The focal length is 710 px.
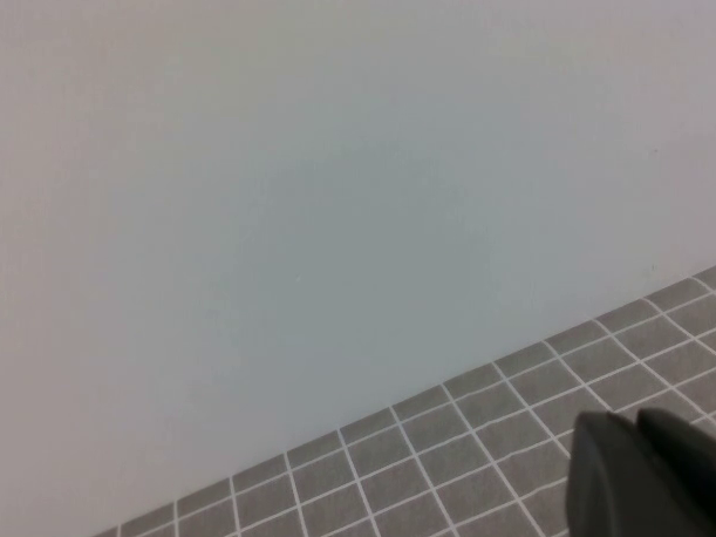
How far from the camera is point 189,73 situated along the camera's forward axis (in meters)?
0.370

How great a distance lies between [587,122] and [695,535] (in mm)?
422

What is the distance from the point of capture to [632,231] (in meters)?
0.520

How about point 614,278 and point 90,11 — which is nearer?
point 90,11

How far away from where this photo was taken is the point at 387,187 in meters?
0.440

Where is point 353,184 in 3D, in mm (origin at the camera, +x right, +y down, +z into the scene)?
(-3, -51, 431)

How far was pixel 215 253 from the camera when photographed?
425 mm

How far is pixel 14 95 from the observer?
34.6 cm

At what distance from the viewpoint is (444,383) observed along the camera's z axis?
20.53 inches

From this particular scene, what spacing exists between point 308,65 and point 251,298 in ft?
0.489

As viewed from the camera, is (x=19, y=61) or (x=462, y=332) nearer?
(x=19, y=61)

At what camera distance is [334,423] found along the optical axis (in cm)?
51.1

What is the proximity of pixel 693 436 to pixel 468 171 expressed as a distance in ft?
1.196

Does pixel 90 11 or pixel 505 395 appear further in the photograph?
pixel 505 395

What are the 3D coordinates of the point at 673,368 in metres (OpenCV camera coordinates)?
(0.215, 0.069, 0.489)

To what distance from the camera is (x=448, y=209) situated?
46.2cm

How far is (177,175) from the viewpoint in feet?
1.292

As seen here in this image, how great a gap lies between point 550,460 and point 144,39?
0.339m

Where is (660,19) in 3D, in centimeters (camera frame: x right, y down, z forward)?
(18.4, -15.2, 44.0)

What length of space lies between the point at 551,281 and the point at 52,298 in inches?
13.26

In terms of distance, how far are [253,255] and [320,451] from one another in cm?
15.1
